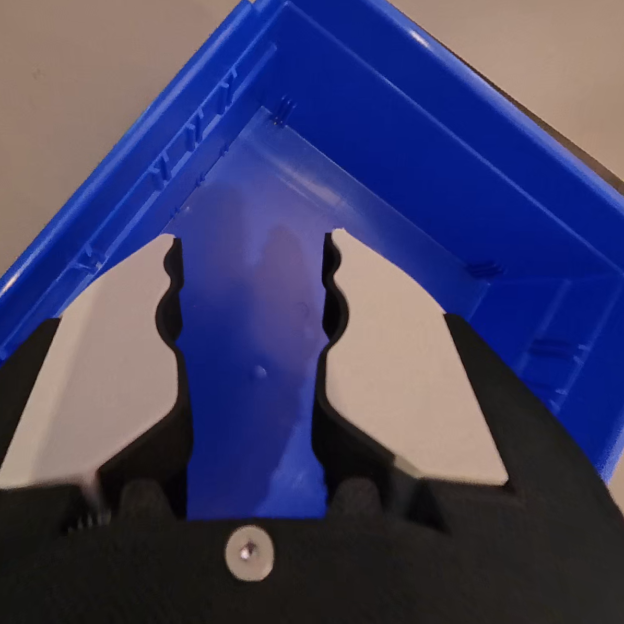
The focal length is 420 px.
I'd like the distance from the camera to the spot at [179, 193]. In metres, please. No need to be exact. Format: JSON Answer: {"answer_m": 0.21}
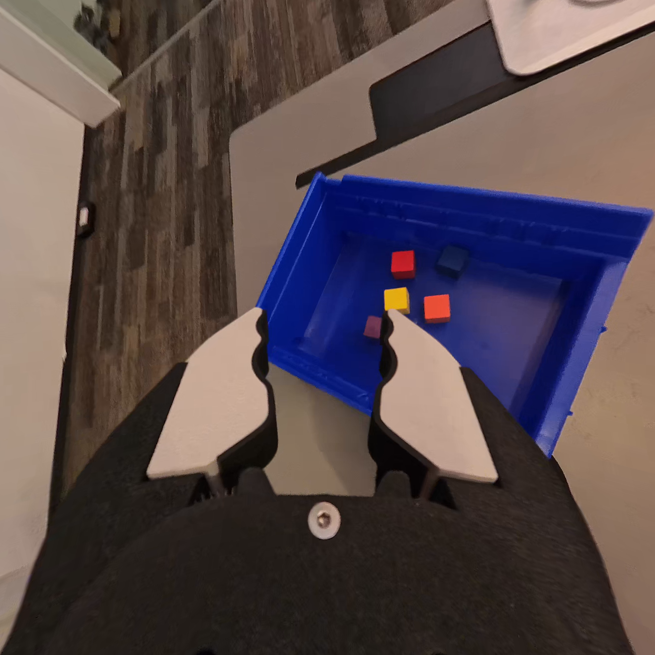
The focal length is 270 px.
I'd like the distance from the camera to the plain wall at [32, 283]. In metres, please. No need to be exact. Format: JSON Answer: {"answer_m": 1.90}
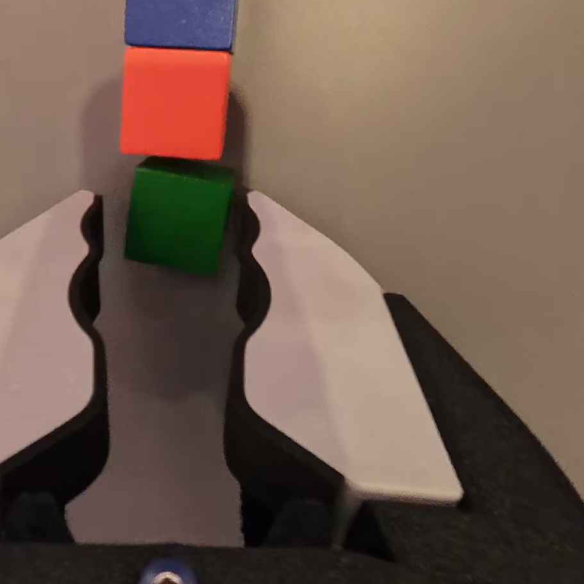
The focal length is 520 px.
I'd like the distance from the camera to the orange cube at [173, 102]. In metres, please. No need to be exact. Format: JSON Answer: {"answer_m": 0.11}
